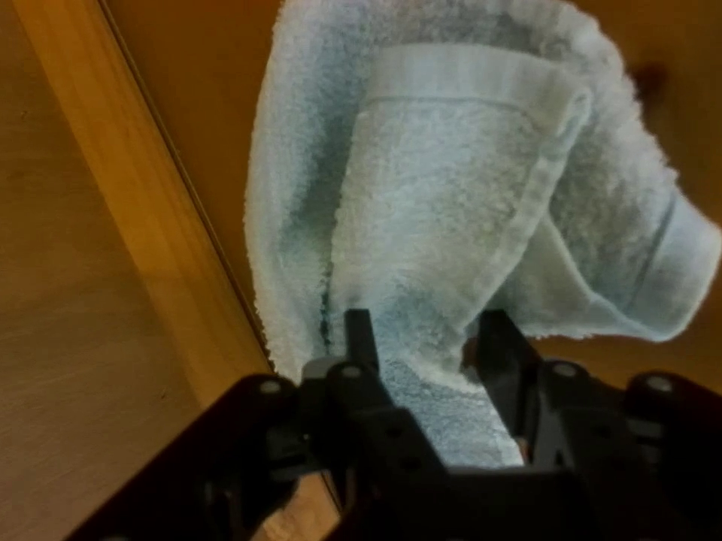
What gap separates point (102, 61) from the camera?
0.270 metres

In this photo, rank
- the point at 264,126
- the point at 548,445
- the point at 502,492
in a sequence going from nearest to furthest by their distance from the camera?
the point at 502,492
the point at 548,445
the point at 264,126

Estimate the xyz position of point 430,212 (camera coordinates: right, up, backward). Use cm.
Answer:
(1.9, 1.6, -15.5)

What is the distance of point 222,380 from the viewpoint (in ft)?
0.860

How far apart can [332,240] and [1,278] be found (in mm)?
148

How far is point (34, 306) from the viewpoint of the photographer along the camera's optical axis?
224 mm

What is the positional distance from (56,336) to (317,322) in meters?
0.126

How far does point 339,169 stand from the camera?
0.556 ft

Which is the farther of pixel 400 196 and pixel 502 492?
pixel 400 196

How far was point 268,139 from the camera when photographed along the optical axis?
0.534 ft

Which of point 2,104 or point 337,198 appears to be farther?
point 2,104

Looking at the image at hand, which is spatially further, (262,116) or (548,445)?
(262,116)

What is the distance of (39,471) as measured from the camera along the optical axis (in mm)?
209

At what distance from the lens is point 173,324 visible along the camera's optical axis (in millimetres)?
256

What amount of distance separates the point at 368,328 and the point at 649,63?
9.1cm

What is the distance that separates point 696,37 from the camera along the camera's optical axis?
0.123 m

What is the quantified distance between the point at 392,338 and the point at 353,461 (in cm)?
8.0

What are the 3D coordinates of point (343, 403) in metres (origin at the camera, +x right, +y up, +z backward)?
(-0.004, -0.027, -0.111)

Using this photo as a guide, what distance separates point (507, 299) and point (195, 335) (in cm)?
15.9

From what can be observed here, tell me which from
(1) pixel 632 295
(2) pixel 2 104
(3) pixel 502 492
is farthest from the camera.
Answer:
(2) pixel 2 104

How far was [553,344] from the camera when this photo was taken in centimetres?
16.9

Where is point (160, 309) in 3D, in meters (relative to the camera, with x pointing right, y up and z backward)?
(-0.094, -0.019, -0.254)

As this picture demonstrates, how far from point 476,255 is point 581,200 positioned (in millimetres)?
31
